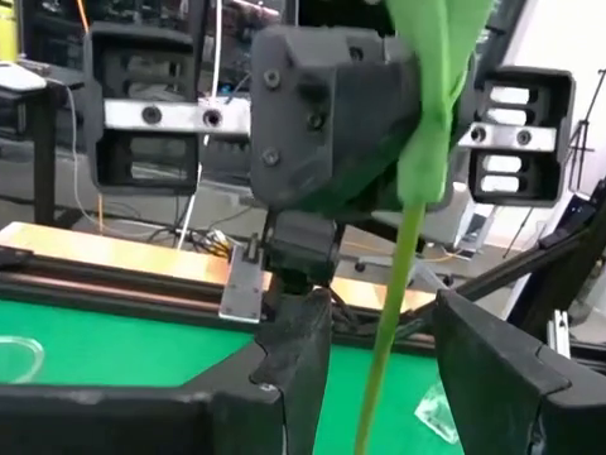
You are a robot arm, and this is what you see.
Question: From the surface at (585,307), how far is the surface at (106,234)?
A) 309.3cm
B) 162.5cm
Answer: A

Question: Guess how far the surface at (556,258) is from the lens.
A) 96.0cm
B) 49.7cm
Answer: B

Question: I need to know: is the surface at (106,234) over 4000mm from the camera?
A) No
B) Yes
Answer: A

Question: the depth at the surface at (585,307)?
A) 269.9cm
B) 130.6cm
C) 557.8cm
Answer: A

